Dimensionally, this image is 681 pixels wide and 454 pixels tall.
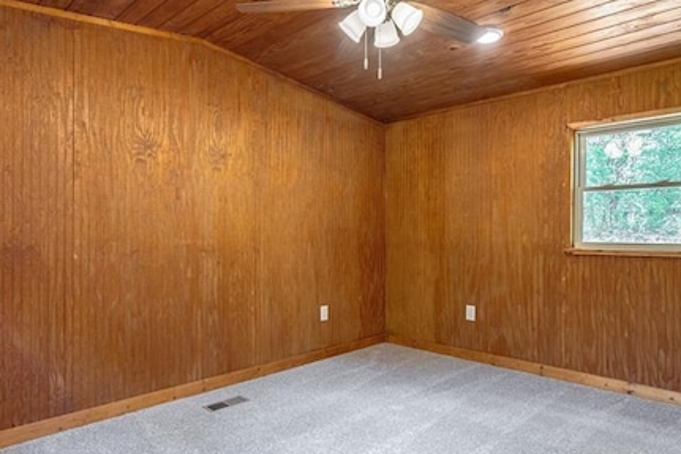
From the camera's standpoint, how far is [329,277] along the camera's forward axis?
4.15 m

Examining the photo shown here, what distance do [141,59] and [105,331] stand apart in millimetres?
1655

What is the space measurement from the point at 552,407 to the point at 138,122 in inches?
122

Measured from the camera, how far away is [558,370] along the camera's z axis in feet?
11.7

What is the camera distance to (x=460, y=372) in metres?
3.70

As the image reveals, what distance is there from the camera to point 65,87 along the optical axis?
2.64 meters

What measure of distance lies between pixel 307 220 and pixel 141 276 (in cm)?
145

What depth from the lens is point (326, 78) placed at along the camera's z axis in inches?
146

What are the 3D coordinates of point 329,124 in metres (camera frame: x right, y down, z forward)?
(-0.10, -0.90, 4.19)

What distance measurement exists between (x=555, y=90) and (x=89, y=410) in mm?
3788

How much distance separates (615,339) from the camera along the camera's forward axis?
10.9 ft

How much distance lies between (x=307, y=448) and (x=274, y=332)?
138 cm

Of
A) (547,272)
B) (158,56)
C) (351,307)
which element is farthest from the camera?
(351,307)

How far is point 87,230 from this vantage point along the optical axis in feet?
8.95

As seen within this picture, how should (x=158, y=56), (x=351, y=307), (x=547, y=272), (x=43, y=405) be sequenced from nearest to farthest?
(x=43, y=405), (x=158, y=56), (x=547, y=272), (x=351, y=307)

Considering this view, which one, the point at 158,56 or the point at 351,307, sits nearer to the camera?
the point at 158,56

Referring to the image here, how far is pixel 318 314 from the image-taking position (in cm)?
404

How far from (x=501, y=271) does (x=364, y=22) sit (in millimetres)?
2556

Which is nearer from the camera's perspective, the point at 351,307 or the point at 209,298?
the point at 209,298

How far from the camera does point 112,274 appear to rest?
9.26ft

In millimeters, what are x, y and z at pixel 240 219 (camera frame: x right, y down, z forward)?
(-729, -57, 3484)

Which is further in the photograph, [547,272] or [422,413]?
[547,272]

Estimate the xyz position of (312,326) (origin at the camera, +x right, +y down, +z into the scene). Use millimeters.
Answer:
(-240, 831, 3981)
